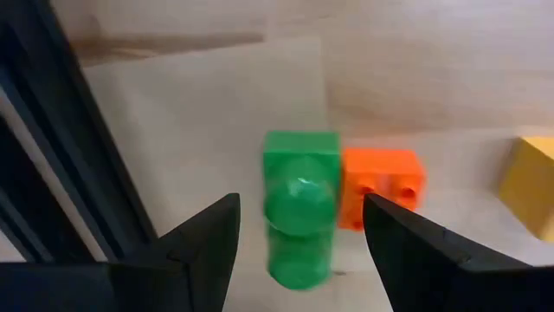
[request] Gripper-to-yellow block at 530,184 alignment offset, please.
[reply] Right: 9.2 cm; up: 0.7 cm
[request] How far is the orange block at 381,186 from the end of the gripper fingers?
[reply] Roughly 3.1 cm
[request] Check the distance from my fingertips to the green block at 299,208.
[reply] Roughly 0.9 cm
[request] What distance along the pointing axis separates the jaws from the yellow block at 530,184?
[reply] Roughly 0.6 cm
